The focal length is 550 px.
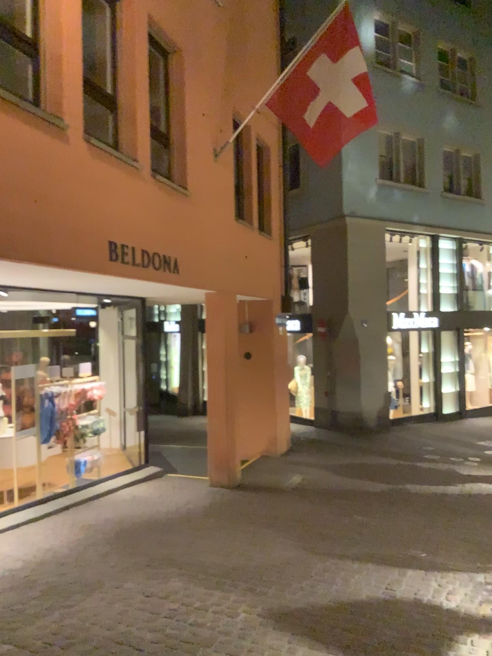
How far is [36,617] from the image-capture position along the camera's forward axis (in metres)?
3.35

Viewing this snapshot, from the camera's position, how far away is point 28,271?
4.03 m

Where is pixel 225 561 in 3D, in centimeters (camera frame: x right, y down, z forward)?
(-15, 190, 434)

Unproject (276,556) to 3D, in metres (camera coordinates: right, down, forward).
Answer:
(0.26, 1.91, 4.47)

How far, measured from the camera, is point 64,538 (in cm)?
478

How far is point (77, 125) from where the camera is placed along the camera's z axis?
4320mm

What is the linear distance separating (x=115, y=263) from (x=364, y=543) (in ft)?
10.6

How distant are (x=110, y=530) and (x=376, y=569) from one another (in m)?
2.35

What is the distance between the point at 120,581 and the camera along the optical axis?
391 centimetres

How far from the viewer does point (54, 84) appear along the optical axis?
4.14m

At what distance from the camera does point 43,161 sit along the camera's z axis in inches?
155

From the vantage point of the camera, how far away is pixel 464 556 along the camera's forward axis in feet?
14.9

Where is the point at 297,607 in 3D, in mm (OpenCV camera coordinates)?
(347, 1898, 3643)

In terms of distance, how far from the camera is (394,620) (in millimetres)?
3500

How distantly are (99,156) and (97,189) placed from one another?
0.30 meters
